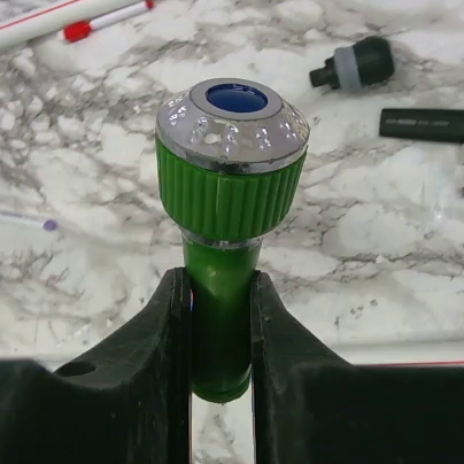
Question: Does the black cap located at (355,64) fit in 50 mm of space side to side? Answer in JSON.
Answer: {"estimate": true}

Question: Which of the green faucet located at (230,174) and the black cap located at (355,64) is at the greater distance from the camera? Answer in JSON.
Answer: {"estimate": "black cap"}

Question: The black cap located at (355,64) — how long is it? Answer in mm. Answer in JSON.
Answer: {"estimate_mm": 68}

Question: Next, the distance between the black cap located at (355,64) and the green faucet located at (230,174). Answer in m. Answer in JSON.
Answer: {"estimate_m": 0.296}

